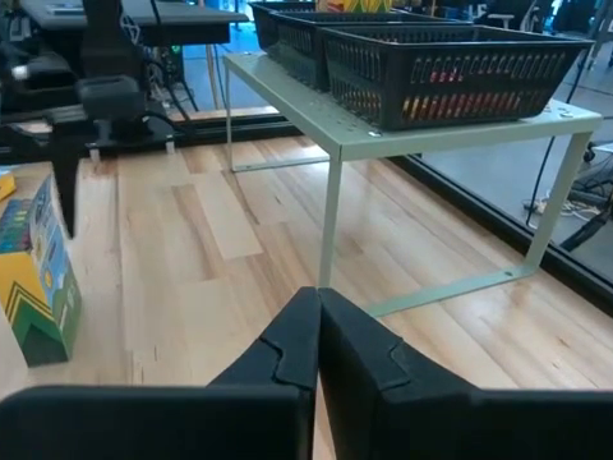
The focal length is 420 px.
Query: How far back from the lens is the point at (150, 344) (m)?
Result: It's about 0.303 meters away.
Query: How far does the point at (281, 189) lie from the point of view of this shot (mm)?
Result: Somewhere near 533 millimeters.
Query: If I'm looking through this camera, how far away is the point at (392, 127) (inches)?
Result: I'd estimate 10.6 inches.
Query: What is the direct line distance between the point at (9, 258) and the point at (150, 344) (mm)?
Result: They're about 114 millimeters apart.
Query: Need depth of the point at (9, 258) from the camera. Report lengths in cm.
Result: Roughly 23.3 centimeters from the viewpoint.
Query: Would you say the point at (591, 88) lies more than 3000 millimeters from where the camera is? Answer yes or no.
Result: Yes.
